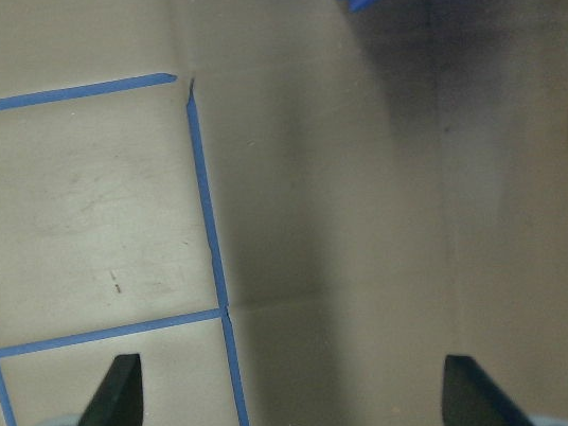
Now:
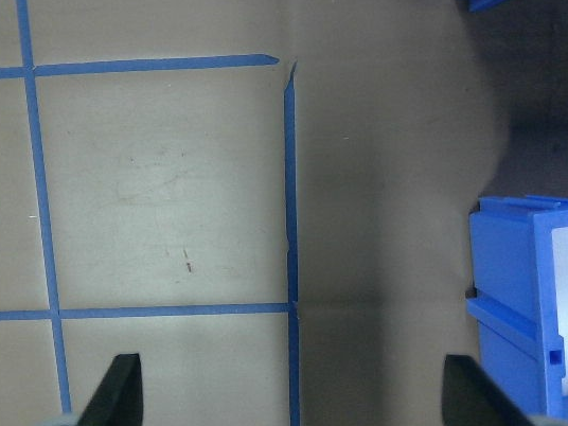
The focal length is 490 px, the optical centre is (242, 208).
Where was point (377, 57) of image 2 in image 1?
[270, 64]
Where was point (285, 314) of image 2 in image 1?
[218, 319]
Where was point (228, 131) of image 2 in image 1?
[137, 152]
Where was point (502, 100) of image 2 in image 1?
[392, 90]
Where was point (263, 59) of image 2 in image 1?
[161, 78]
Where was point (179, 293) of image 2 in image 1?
[113, 315]
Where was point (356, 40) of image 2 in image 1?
[248, 50]
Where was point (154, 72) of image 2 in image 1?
[55, 103]
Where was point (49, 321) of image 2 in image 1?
out of view
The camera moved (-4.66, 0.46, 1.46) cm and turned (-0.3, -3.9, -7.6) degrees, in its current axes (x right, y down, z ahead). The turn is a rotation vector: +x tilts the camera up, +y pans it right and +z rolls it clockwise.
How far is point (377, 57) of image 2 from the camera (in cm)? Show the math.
In image 1: (270, 64)
Lens distortion: small
Corrected for the turn = (270, 64) rotated by (0.3, 3.9, 7.6) degrees = (323, 67)
Shift in x = 323 - 377 = -54 px
Pixels from centre = 323 - 242 = 81 px
Depth = (focal length * move right - pixels from centre * move ahead) / shift = (490 * (-4.66) - 81 * 1.46) / (-54) = (-2283.4 - 118.26) / (-54) = -2401.66 / (-54) = 44.5 cm
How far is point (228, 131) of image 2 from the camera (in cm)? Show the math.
In image 1: (137, 152)
Lens distortion: small
Corrected for the turn = (137, 152) rotated by (0.3, 3.9, 7.6) degrees = (180, 139)
Shift in x = 180 - 228 = -48 px
Pixels from centre = 180 - 242 = -62 px
Depth = (focal length * move right - pixels from centre * move ahead) / shift = (490 * (-4.66) - (-62) * 1.46) / (-48) = (-2283.4 - (-90.52)) / (-48) = -2192.88 / (-48) = 45.7 cm
